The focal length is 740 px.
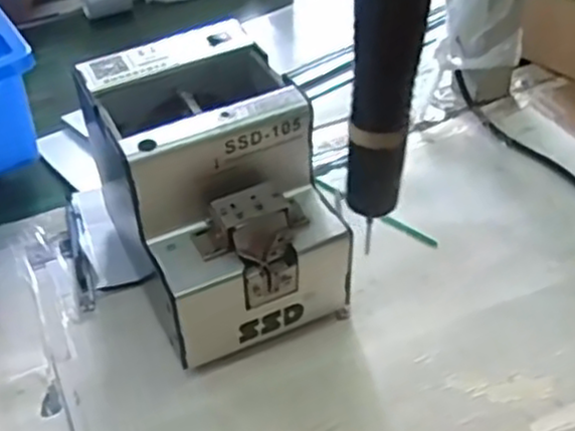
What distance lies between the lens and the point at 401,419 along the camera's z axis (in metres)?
0.457

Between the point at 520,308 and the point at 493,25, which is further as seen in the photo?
the point at 493,25

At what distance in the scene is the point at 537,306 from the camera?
20.83 inches

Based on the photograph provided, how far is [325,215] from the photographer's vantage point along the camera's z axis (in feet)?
1.605

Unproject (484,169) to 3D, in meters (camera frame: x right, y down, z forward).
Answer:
(0.166, -0.039, 0.646)

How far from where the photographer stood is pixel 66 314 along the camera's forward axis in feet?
1.742

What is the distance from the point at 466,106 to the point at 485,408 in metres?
0.334

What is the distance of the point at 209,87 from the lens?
0.521 m

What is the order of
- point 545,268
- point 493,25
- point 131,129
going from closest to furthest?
point 131,129
point 545,268
point 493,25

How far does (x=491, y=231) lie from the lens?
588 millimetres

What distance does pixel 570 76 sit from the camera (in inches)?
29.27

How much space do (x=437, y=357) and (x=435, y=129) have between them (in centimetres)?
27.7

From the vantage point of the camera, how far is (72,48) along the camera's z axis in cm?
96.2

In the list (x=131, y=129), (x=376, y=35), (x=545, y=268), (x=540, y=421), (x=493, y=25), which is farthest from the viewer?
(x=493, y=25)

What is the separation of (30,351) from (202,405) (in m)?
0.136

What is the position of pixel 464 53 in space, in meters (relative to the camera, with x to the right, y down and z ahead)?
(0.162, -0.149, 0.706)

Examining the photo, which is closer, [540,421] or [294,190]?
[540,421]

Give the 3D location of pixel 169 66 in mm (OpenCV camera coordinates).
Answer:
(-82, -102, 505)

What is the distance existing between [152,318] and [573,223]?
327mm

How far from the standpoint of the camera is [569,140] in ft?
2.165

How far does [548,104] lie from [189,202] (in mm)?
401

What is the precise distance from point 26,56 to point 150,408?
12.64 inches

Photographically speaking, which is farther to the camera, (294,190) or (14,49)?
(14,49)
